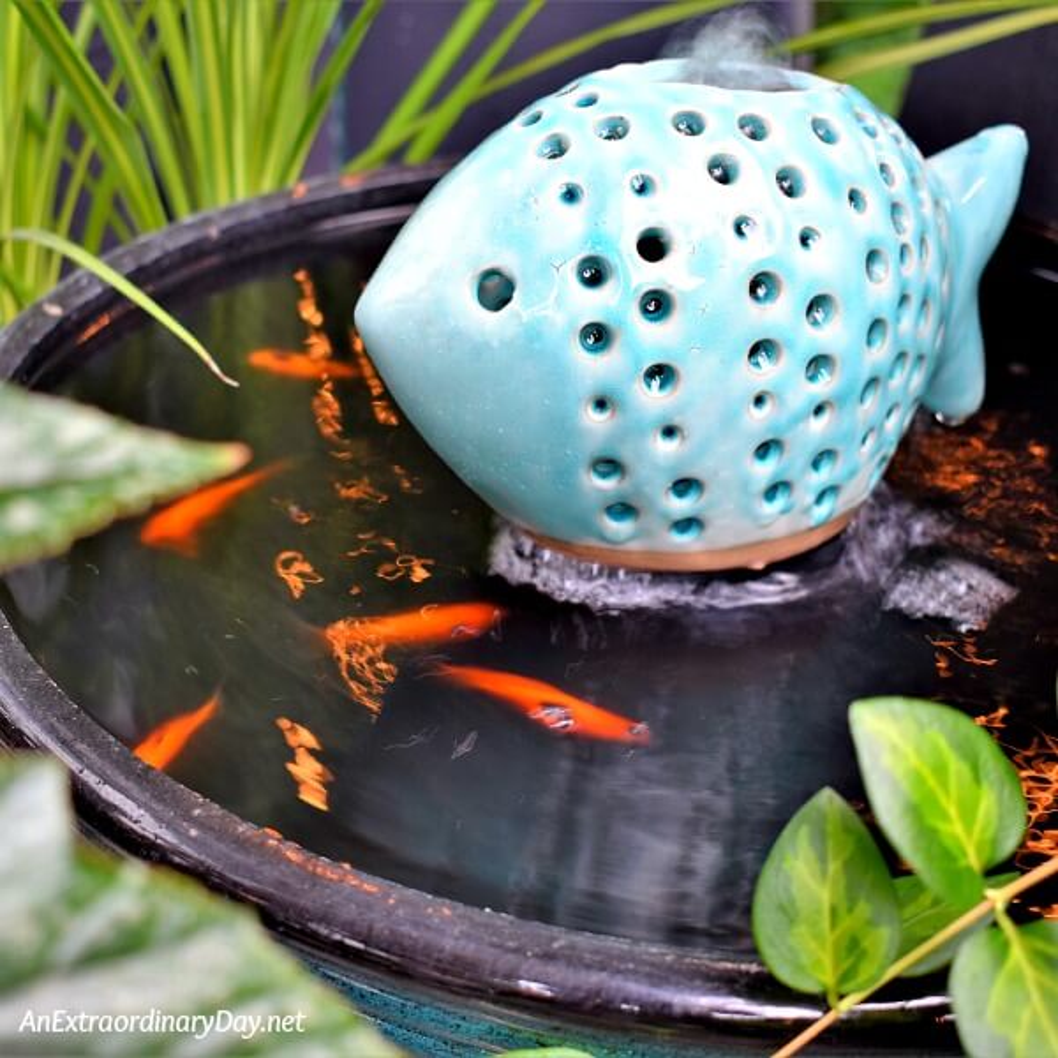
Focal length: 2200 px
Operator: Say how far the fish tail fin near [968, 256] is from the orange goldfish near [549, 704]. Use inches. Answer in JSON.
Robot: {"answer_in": 7.7}
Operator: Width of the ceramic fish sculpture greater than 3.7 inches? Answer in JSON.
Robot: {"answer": true}
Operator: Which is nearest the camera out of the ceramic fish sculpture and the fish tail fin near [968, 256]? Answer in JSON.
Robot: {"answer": "ceramic fish sculpture"}
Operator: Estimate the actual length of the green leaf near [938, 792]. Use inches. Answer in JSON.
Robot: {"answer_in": 1.6}
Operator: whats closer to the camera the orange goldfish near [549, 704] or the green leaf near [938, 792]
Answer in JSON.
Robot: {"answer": "green leaf"}
